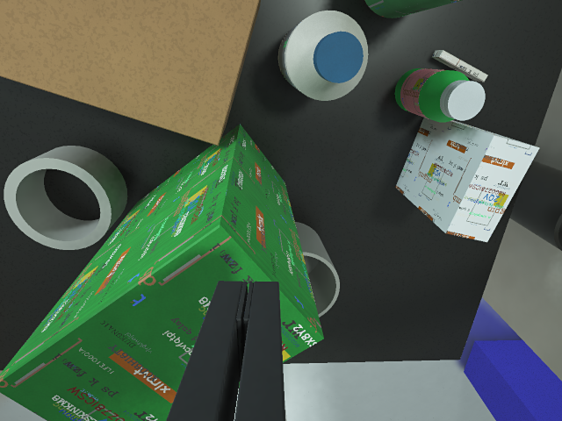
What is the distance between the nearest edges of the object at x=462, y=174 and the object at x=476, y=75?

43 millimetres.

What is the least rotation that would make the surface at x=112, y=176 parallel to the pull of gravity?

0°.

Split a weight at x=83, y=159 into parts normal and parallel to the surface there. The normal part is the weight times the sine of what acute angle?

0°.

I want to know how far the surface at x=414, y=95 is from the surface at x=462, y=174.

84 millimetres.

